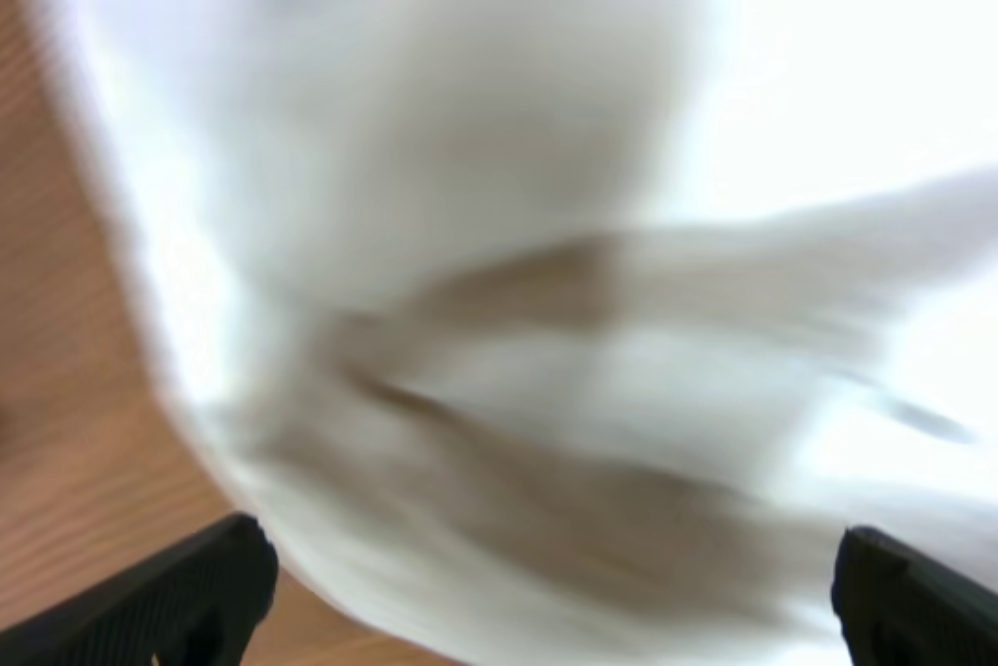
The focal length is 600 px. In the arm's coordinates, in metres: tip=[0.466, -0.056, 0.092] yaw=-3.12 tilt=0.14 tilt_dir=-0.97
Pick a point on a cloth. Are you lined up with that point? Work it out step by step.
Cloth: at (573, 252)
Where the gripper would land: (574, 336)
Error right in the picture ~ 0.000 m
Error up in the picture ~ 0.027 m
Picture right, in the arm's axes = (cos(yaw), sin(yaw)) = (cos(-3.12), sin(-3.12)) = (-1.000, -0.022)
Picture up, in the arm's axes = (-sin(yaw), cos(yaw)) = (0.022, -1.000)
Move = error right * picture right + error up * picture up = 0.000 * (-1.000, -0.022) + 0.027 * (0.022, -1.000) = (0.001, -0.027) m
Goal = tip + move = (0.466, -0.056) + (0.001, -0.027) = (0.467, -0.083) m
Length of the move = sqrt(0.001**2 + (-0.027)**2) = 0.027 m
Lined up (within 0.02 m)? 0.027 >= 0.02, so no
